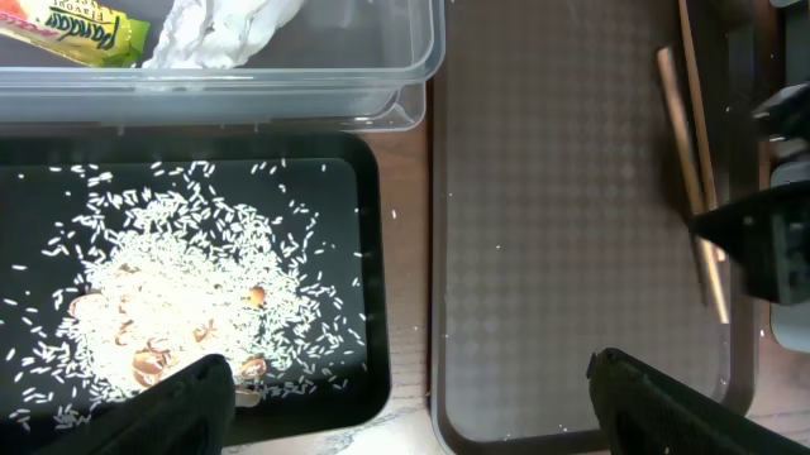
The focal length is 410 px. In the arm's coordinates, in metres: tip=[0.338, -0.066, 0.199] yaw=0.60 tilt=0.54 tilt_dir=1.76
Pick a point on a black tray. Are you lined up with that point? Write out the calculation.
Black tray: pixel (338, 191)
Spot straight below the gripper: (338, 285)
Error right in the picture ≈ -0.002 m
Error up in the picture ≈ 0.067 m
Picture right, in the arm's axes = (cos(yaw), sin(yaw)) = (cos(0.60), sin(0.60)) = (0.825, 0.565)
Picture up, in the arm's axes = (-sin(yaw), cos(yaw)) = (-0.565, 0.825)
Move = error right × picture right + error up × picture up = -0.002 × (0.825, 0.565) + 0.067 × (-0.565, 0.825) = (-0.040, 0.054) m
Target = tip + move = (0.338, -0.066) + (-0.040, 0.054) = (0.298, -0.012) m
Distance to move = √((-0.040)² + 0.054²) = 0.067 m
Lined up (within 0.02 m)? 0.067 ≥ 0.02, so no
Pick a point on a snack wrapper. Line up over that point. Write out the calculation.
Snack wrapper: pixel (77, 29)
Spot straight below the gripper: (338, 285)
Error right in the picture ≈ -0.160 m
Error up in the picture ≈ 0.156 m
Picture right, in the arm's axes = (cos(yaw), sin(yaw)) = (cos(0.60), sin(0.60)) = (0.825, 0.565)
Picture up, in the arm's axes = (-sin(yaw), cos(yaw)) = (-0.565, 0.825)
Move = error right × picture right + error up × picture up = -0.160 × (0.825, 0.565) + 0.156 × (-0.565, 0.825) = (-0.220, 0.038) m
Target = tip + move = (0.338, -0.066) + (-0.220, 0.038) = (0.118, -0.028) m
Distance to move = √((-0.220)² + 0.038²) = 0.223 m
Lined up already (within 0.02 m)? 0.223 ≥ 0.02, so no
